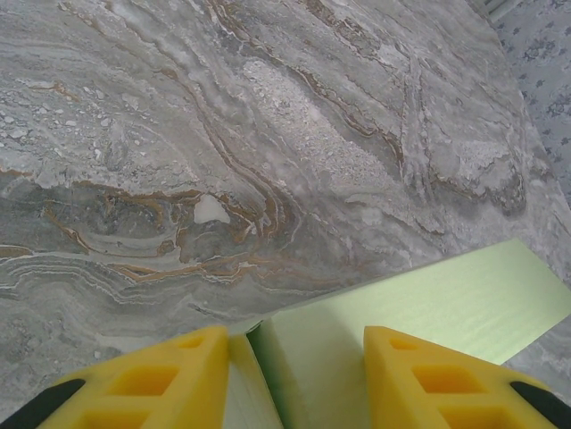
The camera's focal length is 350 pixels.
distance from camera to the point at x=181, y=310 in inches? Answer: 6.9 inches.
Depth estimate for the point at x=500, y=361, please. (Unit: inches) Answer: 4.8 inches.
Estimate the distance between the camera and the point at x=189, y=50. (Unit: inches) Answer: 9.1 inches.
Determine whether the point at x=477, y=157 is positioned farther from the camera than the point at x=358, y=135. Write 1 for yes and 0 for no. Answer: 1
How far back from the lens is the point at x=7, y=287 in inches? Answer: 5.6 inches.
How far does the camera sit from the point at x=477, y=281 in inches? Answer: 5.3 inches.
